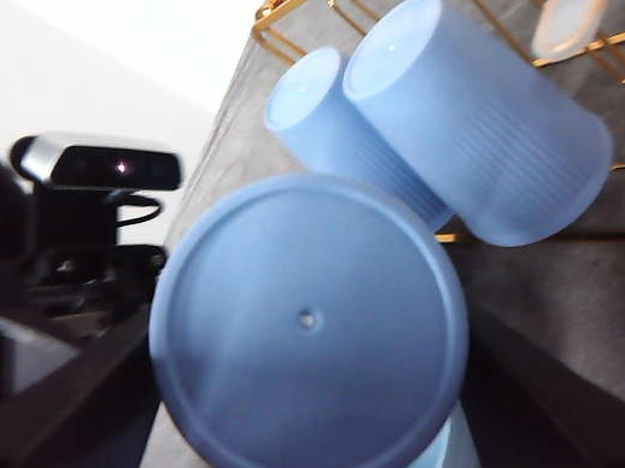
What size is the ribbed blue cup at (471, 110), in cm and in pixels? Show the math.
Real size ≈ 12.5 cm
Endpoints: (381, 20), (577, 216)
Apparent size = √((577 - 381)² + (216 - 20)²) = 277 px
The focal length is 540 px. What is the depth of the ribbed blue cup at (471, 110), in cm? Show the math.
Distance = focal length · real size / apparent size = 540 · 12.5 / 277 = 24.4 cm
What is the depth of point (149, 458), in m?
0.582
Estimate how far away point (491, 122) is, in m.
0.222
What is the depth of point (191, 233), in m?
0.099
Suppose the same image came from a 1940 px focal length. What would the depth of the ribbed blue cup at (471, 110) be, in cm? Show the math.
Distance = focal length · real size / apparent size = 1940 · 12.5 / 277 = 87.5 cm
